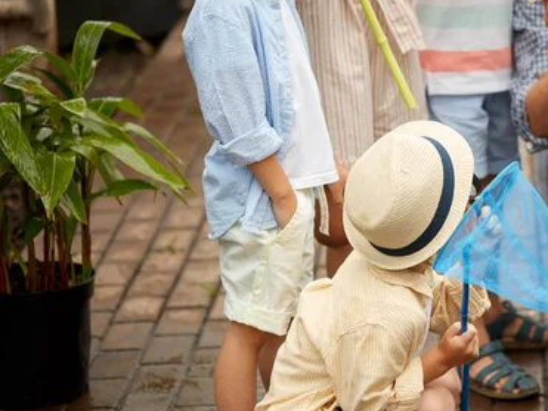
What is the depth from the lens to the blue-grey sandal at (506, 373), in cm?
412.1
